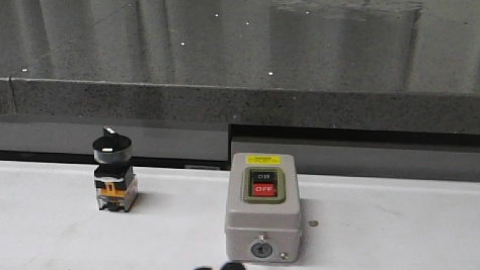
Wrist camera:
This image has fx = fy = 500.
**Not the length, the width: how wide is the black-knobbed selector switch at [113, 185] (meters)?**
0.034 meters

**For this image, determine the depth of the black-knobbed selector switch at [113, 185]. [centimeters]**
45.1 centimeters

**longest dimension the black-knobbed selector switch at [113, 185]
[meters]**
0.078 meters

